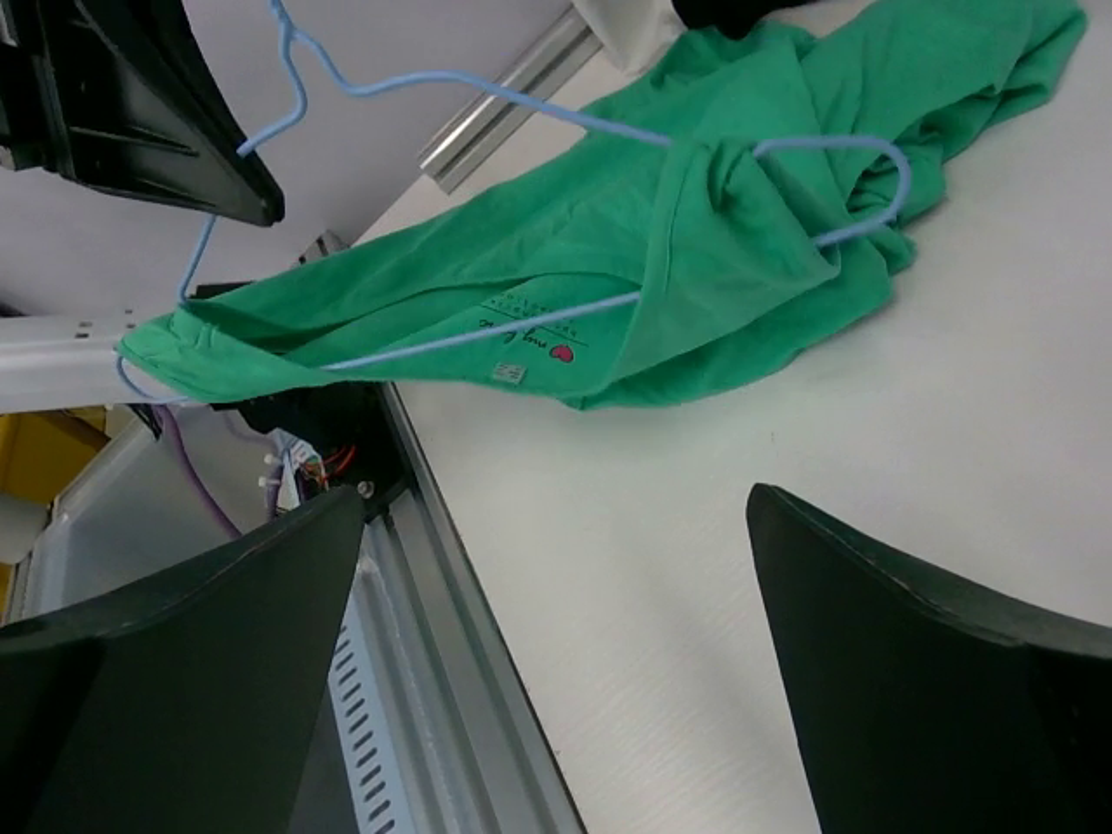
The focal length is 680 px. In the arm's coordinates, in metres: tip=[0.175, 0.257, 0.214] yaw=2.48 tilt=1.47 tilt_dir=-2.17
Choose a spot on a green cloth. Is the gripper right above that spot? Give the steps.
Green cloth: pixel (704, 226)
Where the gripper would land: (805, 681)
Error right in the image: about 0.018 m, ignoring height (the point only appears left of the landing spot because of the viewpoint)
Error up in the image: about 0.174 m
Image right, in the arm's axes = (cos(yaw), sin(yaw)) = (cos(2.48), sin(2.48)) = (-0.789, 0.614)
Image up, in the arm's axes = (-sin(yaw), cos(yaw)) = (-0.614, -0.789)
Move = error right * image right + error up * image up = 0.018 * (-0.789, 0.614) + 0.174 * (-0.614, -0.789) = (-0.121, -0.126) m
Target = tip + move = (0.175, 0.257) + (-0.121, -0.126) = (0.054, 0.131) m
Distance to move = sqrt((-0.121)^2 + (-0.126)^2) = 0.175 m
Lined up (within 0.02 m)? 0.175 >= 0.02, so no
